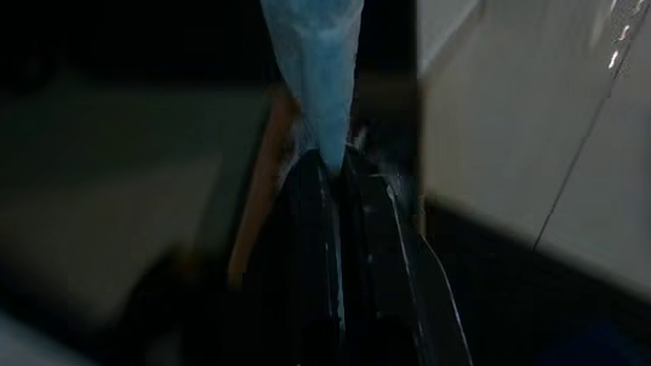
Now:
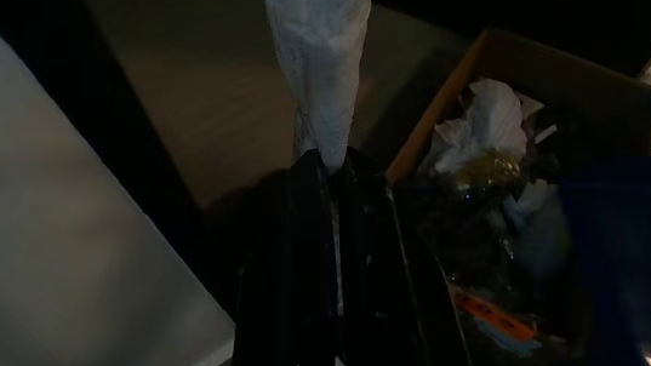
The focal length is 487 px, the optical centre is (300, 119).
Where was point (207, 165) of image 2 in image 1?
[111, 297]
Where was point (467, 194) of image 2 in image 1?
hidden
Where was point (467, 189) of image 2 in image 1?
hidden
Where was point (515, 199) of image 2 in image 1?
hidden
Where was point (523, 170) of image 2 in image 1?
hidden
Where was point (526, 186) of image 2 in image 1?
hidden
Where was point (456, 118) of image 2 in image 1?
hidden
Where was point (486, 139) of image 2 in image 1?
hidden
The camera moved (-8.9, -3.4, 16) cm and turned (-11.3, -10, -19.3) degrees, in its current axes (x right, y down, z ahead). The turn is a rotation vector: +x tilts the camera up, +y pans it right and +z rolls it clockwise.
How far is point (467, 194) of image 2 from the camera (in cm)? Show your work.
Match in image 1: hidden, so can't triangulate
Depth ~ 62.3 cm
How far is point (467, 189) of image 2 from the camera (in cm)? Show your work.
Match in image 1: hidden, so can't triangulate
Depth ~ 62.6 cm
